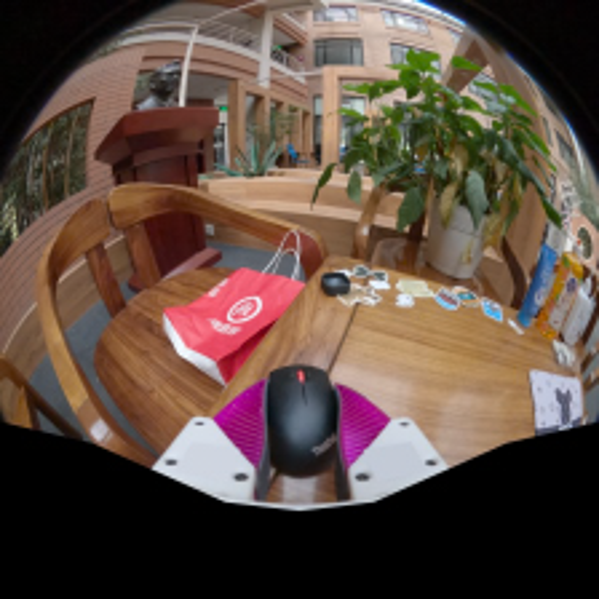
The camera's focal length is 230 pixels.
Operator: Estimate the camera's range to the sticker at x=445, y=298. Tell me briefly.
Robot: It's 0.343 m away.
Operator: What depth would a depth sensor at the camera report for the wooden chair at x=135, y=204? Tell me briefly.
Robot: Around 0.548 m.
